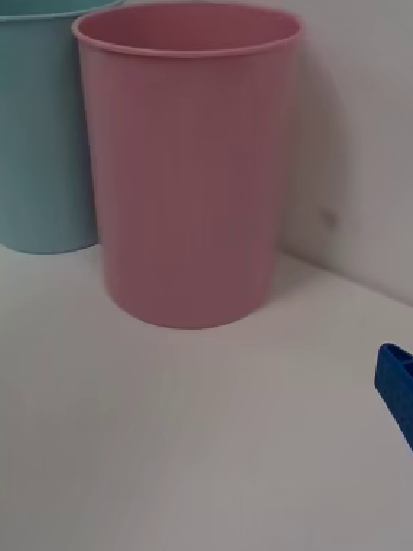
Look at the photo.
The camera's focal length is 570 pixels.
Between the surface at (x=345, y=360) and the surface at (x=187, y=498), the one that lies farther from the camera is the surface at (x=345, y=360).
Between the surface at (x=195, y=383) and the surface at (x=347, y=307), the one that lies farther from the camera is the surface at (x=347, y=307).
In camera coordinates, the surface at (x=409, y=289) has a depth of 0.496 m.
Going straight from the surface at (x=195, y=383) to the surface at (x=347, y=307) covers 0.154 m.
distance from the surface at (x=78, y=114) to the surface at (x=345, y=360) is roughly 0.290 m
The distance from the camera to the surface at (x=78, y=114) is 0.465 m.
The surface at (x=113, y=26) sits 0.433 m from the camera.
